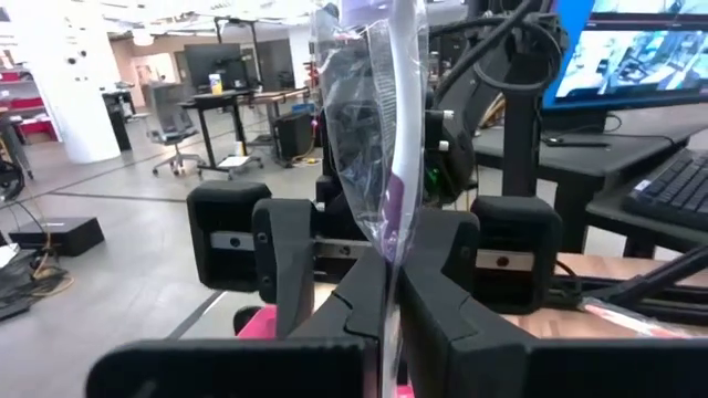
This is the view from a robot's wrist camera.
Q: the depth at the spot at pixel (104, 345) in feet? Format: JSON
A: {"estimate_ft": 6.0}
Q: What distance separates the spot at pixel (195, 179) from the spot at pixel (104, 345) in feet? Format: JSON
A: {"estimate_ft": 8.8}
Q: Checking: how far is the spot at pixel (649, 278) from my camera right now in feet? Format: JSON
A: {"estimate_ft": 1.7}
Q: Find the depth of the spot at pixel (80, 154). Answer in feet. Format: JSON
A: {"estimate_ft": 16.9}
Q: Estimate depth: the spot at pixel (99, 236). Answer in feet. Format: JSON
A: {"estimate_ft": 9.6}
